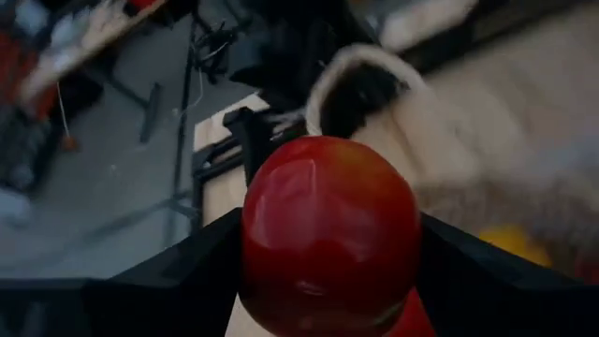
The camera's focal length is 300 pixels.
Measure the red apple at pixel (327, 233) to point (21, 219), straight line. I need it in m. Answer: roughly 4.09 m
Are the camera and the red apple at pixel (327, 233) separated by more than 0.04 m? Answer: yes
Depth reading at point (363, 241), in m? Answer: roughly 0.08 m
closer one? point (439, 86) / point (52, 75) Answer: point (439, 86)
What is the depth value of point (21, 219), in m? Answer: roughly 3.00 m
